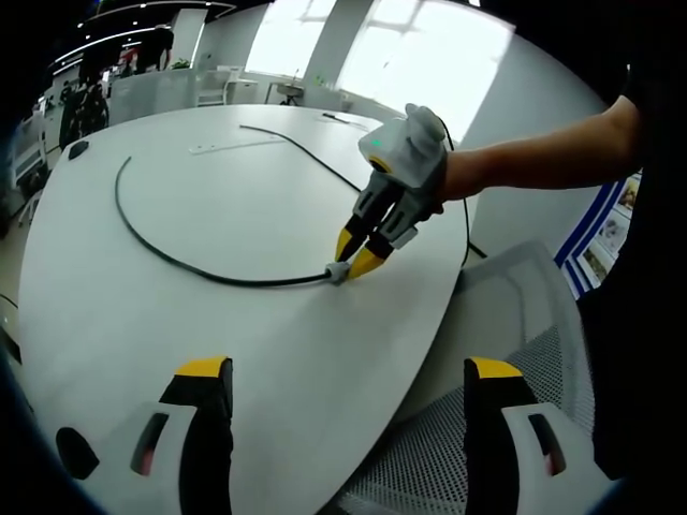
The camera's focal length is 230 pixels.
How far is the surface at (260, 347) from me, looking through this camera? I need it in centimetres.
Approximately 18.8 cm.
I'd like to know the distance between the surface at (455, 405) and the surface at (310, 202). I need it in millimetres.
roughly 370 mm
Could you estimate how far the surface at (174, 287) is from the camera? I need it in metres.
About 0.187 m.
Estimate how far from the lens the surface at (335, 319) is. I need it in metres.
Depth: 0.241 m.
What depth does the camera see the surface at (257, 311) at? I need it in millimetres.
212 mm or so.
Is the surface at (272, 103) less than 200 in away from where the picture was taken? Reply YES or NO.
YES
